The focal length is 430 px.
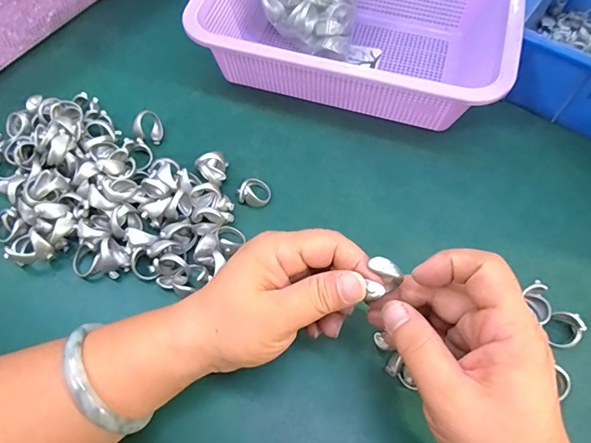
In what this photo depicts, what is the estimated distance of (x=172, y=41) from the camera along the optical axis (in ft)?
1.485

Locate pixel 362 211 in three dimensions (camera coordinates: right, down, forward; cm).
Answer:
(5.3, -0.8, 34.9)

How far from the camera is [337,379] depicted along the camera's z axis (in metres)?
0.286

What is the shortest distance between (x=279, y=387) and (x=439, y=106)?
0.246 metres

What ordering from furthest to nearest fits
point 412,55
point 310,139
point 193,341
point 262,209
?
1. point 412,55
2. point 310,139
3. point 262,209
4. point 193,341

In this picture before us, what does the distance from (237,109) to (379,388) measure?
0.269 m

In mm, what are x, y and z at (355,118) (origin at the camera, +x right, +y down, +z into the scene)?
(55, -94, 397)

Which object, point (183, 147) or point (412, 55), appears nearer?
point (183, 147)

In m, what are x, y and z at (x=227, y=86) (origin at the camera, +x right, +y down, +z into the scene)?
(-0.066, -0.131, 0.412)

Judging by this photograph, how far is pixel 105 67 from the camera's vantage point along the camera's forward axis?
41.9 cm

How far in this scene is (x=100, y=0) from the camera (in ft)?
1.529

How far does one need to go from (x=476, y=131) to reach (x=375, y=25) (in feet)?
0.537

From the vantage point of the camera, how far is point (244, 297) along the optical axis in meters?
0.224

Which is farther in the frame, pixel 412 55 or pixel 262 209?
pixel 412 55

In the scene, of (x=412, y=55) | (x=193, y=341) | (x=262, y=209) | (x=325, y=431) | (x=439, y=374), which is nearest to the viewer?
(x=439, y=374)

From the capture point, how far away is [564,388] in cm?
28.2

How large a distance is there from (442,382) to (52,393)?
199 millimetres

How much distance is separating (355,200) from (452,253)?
0.454ft

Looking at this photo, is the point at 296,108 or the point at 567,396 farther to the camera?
the point at 296,108

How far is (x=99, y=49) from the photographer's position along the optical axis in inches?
17.08

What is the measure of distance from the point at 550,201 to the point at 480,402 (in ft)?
0.752

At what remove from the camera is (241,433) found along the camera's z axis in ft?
0.866

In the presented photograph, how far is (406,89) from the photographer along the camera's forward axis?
34.3cm
